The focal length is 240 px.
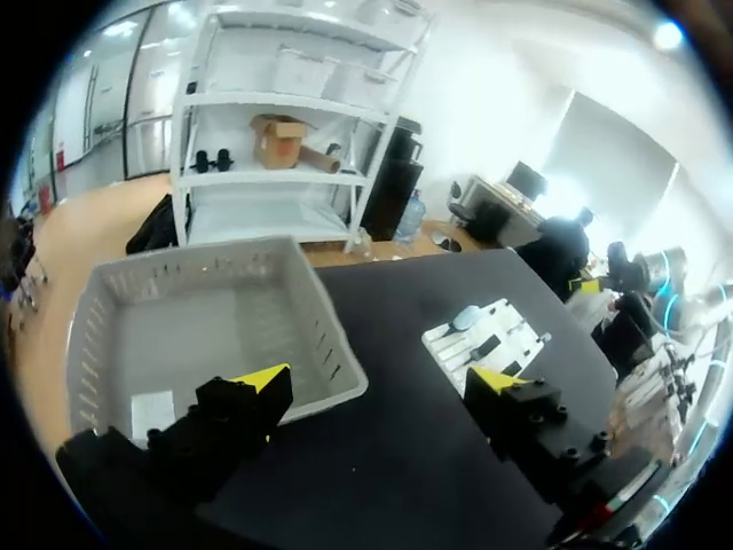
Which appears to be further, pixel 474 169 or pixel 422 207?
pixel 474 169

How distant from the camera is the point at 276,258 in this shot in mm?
333

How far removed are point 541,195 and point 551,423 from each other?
2765 millimetres

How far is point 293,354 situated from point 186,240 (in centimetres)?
127.9

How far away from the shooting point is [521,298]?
0.583 m

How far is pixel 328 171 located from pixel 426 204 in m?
1.436

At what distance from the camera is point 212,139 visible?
3.450 feet

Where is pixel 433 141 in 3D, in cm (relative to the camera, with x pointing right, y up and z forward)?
(50.7, 125.3, 187.9)

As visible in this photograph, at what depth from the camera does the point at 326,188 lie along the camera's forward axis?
5.981ft

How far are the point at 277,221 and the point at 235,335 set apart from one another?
55.67 inches

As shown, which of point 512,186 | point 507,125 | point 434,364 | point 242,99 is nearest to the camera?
point 434,364

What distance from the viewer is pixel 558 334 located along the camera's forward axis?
520mm

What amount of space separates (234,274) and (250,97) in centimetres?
99.8

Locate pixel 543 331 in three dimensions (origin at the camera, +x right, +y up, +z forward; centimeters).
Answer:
(42.5, -13.1, 50.1)

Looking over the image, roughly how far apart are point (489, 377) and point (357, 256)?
1.680 m

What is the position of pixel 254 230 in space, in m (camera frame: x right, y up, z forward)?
(-0.772, 0.312, 1.361)

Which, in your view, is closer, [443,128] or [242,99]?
[242,99]

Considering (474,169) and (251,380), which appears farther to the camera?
(474,169)

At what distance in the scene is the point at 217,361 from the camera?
232 millimetres

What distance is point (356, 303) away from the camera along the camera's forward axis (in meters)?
0.380

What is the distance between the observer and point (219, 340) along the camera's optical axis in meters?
0.252

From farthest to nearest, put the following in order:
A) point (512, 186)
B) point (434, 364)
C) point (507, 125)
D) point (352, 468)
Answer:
point (512, 186) → point (507, 125) → point (434, 364) → point (352, 468)

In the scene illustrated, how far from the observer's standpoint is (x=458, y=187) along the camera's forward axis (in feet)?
6.329
